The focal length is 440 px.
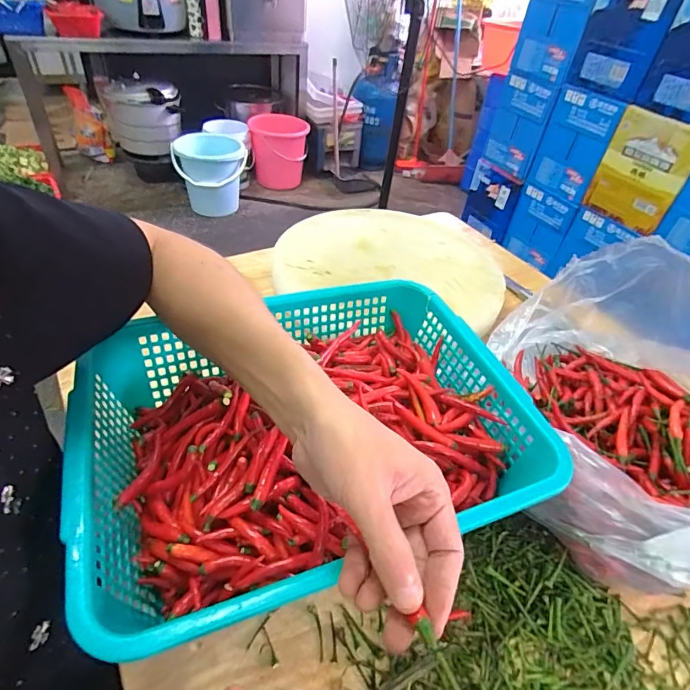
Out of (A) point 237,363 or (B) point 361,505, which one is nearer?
(B) point 361,505

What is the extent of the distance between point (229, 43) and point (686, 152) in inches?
83.43

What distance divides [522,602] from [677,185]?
47.00 inches

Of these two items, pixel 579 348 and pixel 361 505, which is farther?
pixel 579 348

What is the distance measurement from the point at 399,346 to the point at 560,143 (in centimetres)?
121.7

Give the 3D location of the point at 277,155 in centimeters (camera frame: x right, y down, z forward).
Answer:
(-39.7, -110.6, 256.7)

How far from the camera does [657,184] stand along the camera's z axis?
1.156 metres

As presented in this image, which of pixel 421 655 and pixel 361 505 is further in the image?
pixel 421 655

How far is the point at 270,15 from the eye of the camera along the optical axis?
2148 millimetres

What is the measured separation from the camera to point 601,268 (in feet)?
1.702

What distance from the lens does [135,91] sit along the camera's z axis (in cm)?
222.6

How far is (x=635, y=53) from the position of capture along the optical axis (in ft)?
3.655

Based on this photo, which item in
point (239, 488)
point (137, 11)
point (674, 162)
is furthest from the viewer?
point (137, 11)

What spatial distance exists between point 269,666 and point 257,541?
0.108 meters

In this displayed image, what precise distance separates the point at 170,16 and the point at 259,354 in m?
2.600

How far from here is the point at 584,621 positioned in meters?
0.371

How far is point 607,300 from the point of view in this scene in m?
0.532

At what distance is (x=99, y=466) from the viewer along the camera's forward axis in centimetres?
34.6

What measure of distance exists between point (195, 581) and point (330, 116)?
8.842ft

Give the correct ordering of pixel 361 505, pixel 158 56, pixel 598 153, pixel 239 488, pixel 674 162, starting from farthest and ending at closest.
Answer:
pixel 158 56 → pixel 598 153 → pixel 674 162 → pixel 239 488 → pixel 361 505

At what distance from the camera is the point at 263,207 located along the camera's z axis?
2.575m

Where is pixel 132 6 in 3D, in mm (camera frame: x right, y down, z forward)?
(-965, -1536, 1990)

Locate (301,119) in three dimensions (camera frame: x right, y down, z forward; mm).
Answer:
(-264, -1365, 2653)
